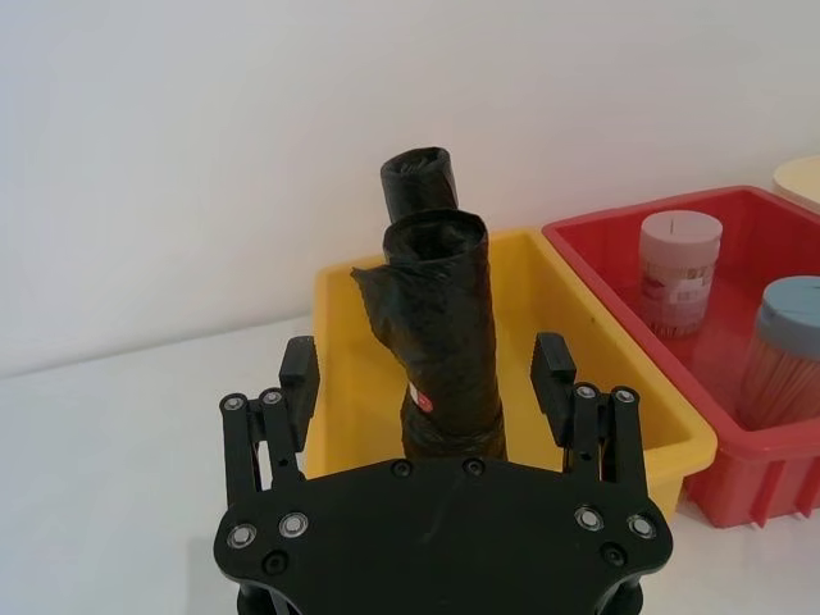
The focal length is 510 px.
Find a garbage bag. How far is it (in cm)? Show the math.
Position in the image: (417, 178)
Endpoints: (383, 190), (452, 174)
Size in pixels = sqrt((452 - 383)^2 + (190 - 174)^2) = 71 px
True size ≈ 4.4 cm
Distance from the camera = focal length * true size / size in pixels = 510 * 4.4 / 71 = 31.6 cm
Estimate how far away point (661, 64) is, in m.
0.412
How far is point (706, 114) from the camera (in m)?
0.442
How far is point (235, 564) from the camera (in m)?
0.103
